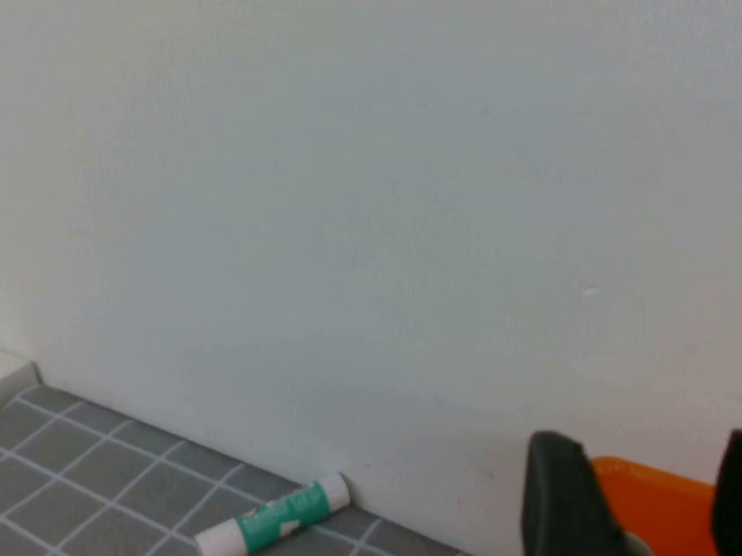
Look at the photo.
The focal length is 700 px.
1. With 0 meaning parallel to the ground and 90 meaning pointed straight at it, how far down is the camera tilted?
about 28°
